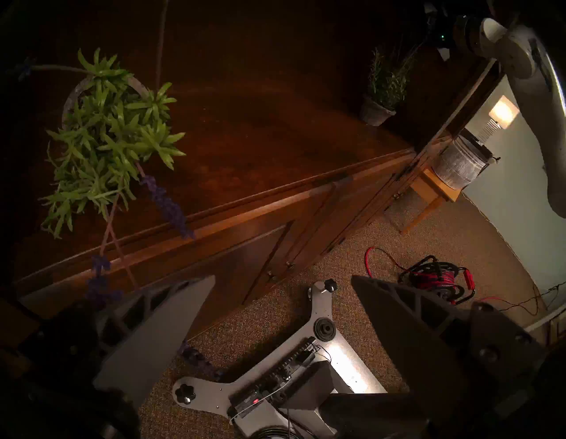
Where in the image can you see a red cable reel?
(435,279)

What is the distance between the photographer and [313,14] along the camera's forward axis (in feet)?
1.264

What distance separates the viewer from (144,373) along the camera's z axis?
0.202 ft

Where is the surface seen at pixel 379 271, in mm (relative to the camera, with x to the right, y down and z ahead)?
(594, 312, 1277)

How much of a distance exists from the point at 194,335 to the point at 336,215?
0.642 meters

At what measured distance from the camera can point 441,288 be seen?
3.406 ft

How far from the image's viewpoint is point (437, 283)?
1.029 metres

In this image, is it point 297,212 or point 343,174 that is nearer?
point 297,212

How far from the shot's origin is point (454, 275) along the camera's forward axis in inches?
43.69

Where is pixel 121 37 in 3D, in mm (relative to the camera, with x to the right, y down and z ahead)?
(-236, -268, 236)

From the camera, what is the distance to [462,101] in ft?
1.501

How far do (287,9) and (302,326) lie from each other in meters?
0.987

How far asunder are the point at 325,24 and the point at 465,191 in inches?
126.70

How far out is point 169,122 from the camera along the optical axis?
29.6 cm

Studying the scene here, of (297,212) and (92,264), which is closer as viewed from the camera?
(92,264)

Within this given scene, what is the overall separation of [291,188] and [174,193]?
151 mm

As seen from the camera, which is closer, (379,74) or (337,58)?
(379,74)

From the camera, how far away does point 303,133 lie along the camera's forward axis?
0.399 metres
